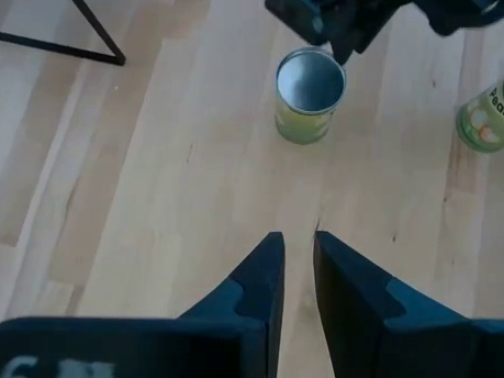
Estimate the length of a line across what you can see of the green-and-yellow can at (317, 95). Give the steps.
True size ~ 6.2 cm
Opposite edges: (277, 93), (341, 97)
Apparent size = sqrt((341 - 277)**2 + (97 - 93)**2) = 64 px
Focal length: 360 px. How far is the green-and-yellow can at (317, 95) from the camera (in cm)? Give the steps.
Depth = focal length * true size / apparent size = 360 * 6.2 / 64 = 34.9 cm
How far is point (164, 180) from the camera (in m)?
0.42
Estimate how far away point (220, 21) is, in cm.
45.9
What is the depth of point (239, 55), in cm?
44.9
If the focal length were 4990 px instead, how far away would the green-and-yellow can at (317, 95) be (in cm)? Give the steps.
Depth = focal length * true size / apparent size = 4990 * 6.2 / 64 = 483.4 cm
